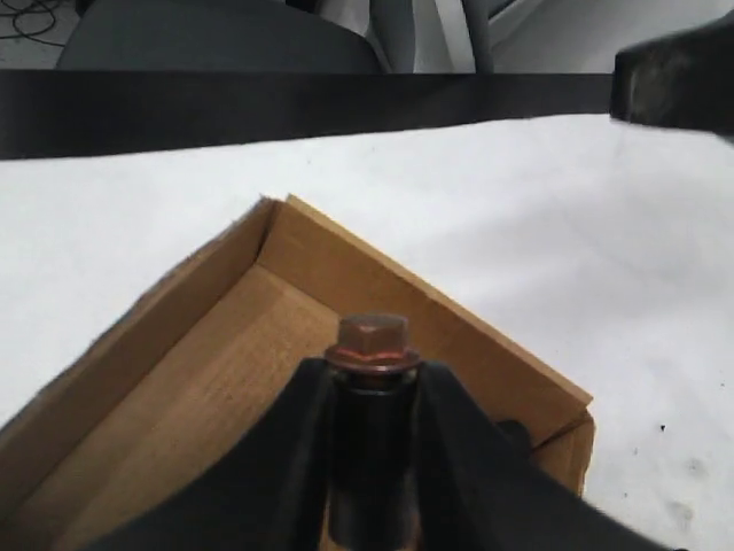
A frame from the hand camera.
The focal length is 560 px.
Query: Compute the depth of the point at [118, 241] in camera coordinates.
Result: 8.9 inches.
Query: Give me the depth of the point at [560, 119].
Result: 16.7 inches.
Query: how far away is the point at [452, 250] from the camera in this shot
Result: 11.7 inches.
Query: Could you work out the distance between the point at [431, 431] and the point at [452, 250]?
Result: 8.2 inches.
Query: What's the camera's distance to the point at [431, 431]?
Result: 3.8 inches.
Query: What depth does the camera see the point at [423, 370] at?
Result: 4.4 inches.
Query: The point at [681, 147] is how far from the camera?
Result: 18.4 inches.
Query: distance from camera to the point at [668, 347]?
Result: 12.3 inches.
